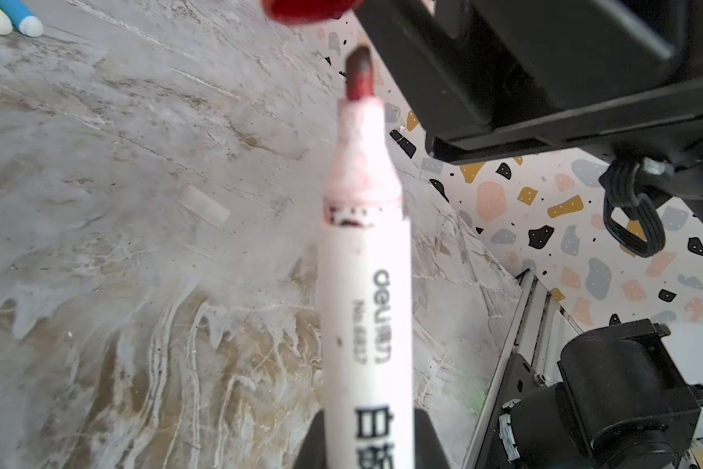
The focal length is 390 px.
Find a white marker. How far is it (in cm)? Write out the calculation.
Pixel: (363, 290)
Opposite edges: (319, 295), (410, 294)
Size in the image = √((410 - 319)² + (295 - 294)²) = 91 px
Physical size ≈ 1.5 cm
Depth = focal length × physical size / size in the image = 390 × 1.5 / 91 = 6.4 cm
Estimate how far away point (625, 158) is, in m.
0.123
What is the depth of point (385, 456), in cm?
6.4
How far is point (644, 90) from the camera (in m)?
0.072
